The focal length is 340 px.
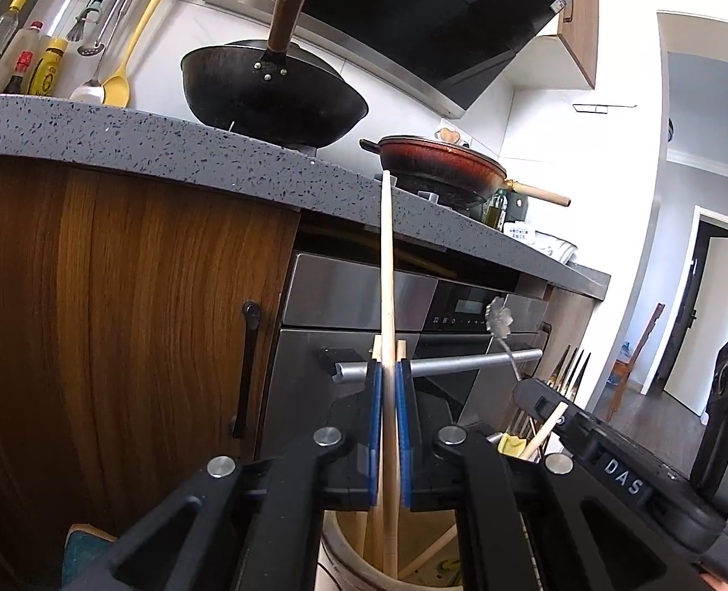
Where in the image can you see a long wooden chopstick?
(387, 269)

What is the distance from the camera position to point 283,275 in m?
0.31

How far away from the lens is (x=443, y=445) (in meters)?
0.07

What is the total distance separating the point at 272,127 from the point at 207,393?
15.41 inches

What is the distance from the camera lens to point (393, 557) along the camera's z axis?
9.3 cm

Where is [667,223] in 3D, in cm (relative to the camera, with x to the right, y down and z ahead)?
(291.0, -68.7, 223.4)

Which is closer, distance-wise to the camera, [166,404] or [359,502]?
[359,502]

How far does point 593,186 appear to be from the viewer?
93.4cm

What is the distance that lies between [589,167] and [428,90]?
24.69 inches

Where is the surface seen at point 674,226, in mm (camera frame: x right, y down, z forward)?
(2974, -660, 2192)

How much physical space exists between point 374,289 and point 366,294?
0.47 inches

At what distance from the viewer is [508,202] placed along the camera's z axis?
3.354 ft

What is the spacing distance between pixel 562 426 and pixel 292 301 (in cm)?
25.5

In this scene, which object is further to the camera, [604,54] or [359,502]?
[604,54]

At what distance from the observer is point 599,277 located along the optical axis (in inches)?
35.70

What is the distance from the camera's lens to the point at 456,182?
0.68 meters

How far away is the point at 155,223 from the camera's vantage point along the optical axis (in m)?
0.23

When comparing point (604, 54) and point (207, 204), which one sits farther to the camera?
point (604, 54)
